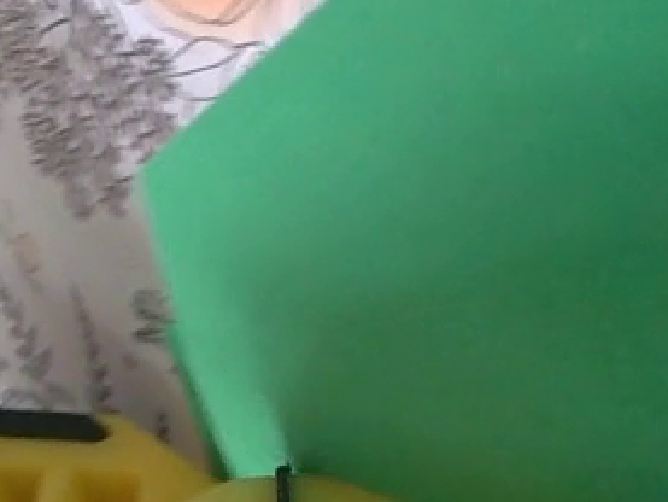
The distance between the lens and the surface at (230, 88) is 11.7 cm.
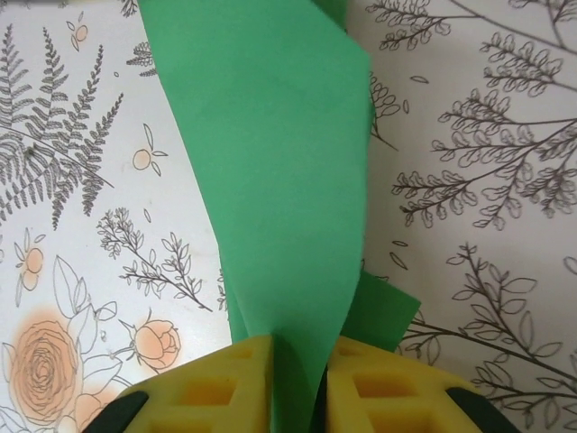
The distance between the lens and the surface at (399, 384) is 6.9 cm.
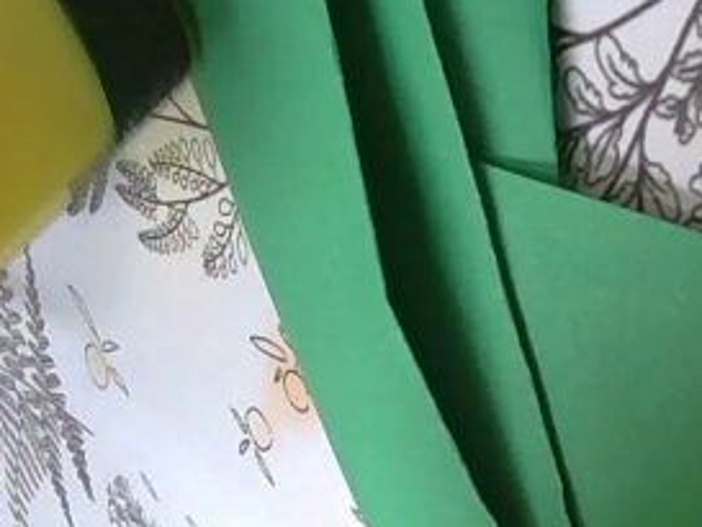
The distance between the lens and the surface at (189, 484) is 14.8 cm.
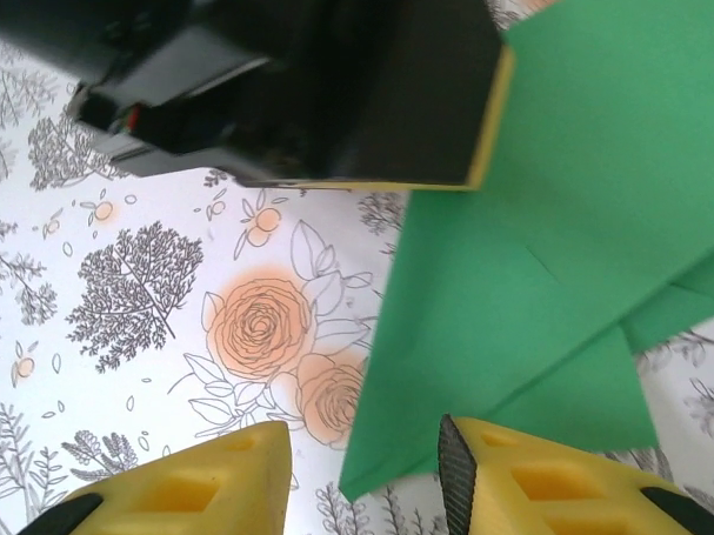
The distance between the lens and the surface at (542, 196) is 14.3 cm.
